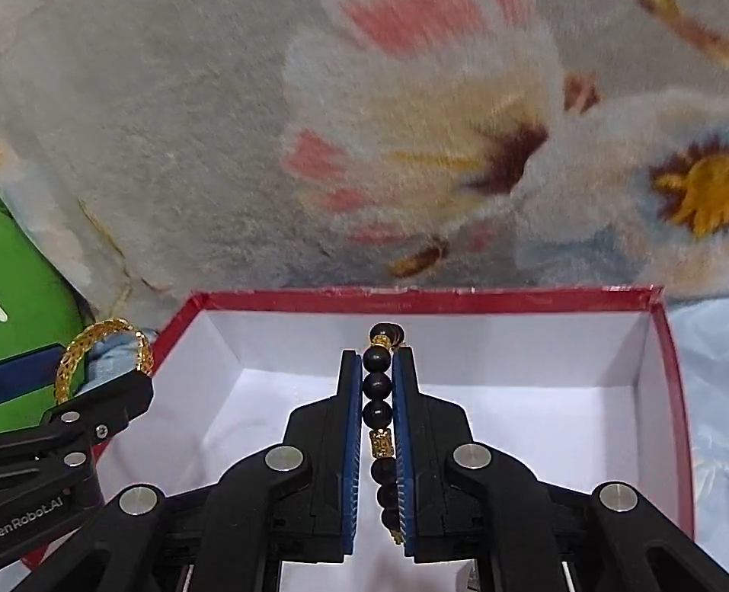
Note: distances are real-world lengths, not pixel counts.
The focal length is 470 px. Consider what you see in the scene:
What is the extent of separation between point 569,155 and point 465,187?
6.4 centimetres

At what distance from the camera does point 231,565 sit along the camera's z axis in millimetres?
54

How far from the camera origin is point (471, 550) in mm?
67

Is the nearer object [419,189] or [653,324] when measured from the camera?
[653,324]

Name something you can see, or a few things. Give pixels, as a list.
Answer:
- black-bead bracelet (380, 423)

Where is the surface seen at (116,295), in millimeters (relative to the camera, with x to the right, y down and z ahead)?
(-270, 4, 467)

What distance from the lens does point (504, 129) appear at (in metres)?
0.230

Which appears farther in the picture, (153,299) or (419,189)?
(153,299)

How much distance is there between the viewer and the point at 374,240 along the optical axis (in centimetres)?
32.1

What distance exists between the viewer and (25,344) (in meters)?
0.424

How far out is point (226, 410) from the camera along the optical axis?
0.373 metres

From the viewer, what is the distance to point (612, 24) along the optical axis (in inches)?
6.70

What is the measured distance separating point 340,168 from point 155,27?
15.2 cm

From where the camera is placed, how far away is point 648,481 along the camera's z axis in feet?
0.681

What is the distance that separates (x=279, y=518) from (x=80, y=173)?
38.7 cm

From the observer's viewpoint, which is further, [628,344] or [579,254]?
[579,254]

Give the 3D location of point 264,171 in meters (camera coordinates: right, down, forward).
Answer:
(-0.067, -0.082, 0.304)

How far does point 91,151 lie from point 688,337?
0.466 meters
